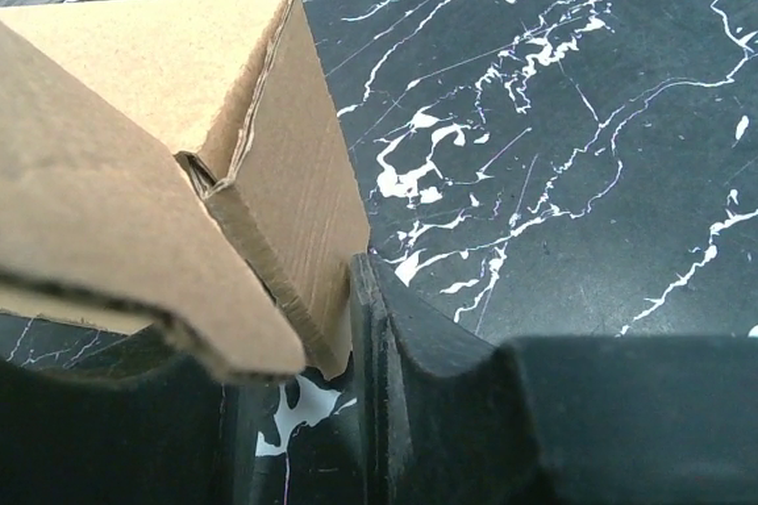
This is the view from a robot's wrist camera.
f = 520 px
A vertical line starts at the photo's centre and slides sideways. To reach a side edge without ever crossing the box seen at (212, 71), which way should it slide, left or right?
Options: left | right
right
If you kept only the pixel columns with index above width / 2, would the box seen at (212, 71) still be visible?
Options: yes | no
no
